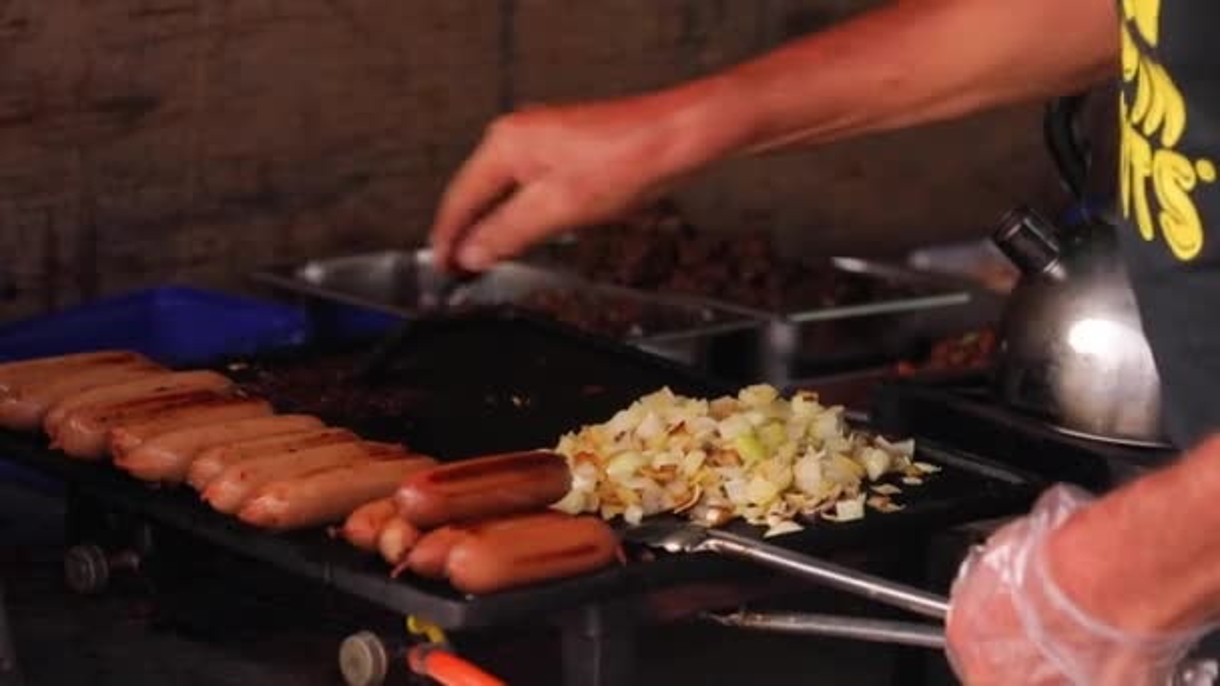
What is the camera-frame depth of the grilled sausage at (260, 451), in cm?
282.0
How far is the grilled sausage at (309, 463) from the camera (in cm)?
273.2
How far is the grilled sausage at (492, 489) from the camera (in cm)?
256.2
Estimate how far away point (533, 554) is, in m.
2.44
